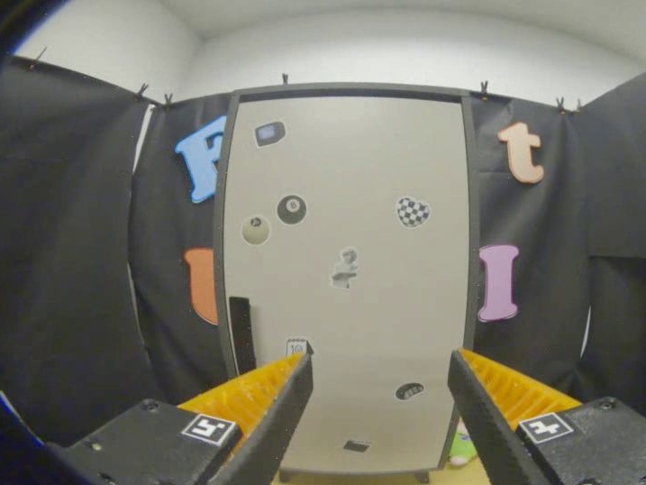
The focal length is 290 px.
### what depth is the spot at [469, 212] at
About 36.6 cm

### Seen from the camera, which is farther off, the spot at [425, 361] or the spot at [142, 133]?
The spot at [142, 133]

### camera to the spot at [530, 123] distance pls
About 94.0 cm

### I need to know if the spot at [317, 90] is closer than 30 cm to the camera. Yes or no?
No

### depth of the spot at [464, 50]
About 102.8 cm

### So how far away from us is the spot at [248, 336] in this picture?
About 39.4 cm

